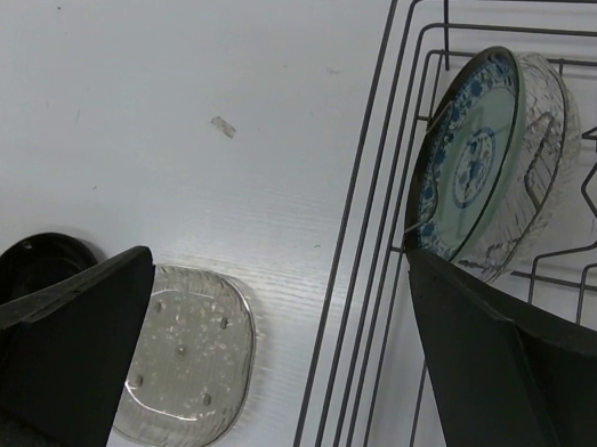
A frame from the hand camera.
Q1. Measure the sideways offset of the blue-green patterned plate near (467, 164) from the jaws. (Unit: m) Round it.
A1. right by 0.12

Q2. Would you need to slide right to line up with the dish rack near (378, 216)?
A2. yes

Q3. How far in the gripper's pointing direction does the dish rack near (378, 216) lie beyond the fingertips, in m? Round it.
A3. 0.15

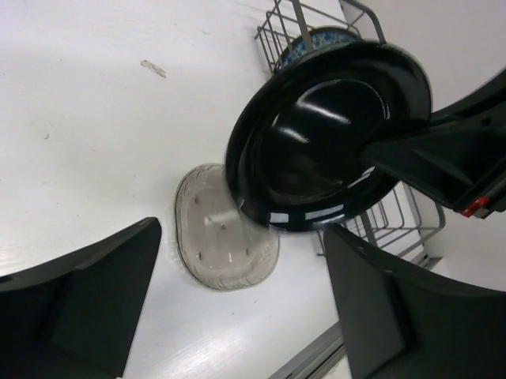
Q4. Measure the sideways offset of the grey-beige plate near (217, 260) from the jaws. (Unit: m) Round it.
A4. left by 0.03

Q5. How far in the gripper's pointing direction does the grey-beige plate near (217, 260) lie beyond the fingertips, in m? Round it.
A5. 0.08

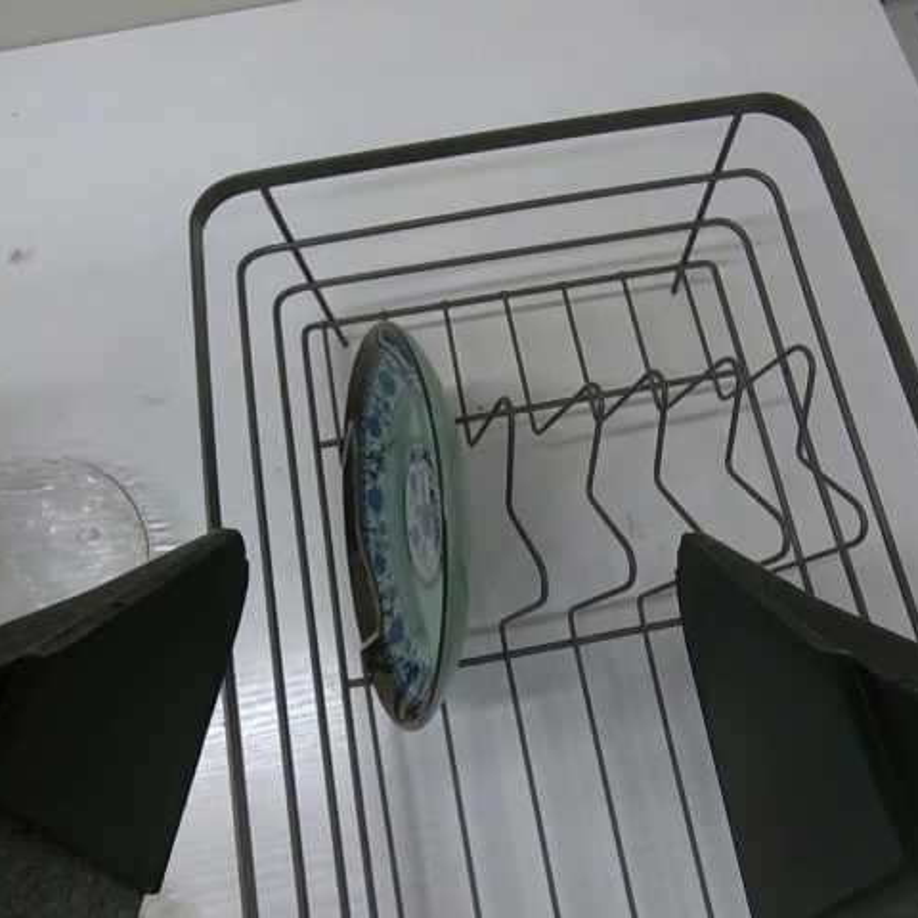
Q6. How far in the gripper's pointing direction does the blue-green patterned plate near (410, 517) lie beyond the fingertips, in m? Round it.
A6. 0.09

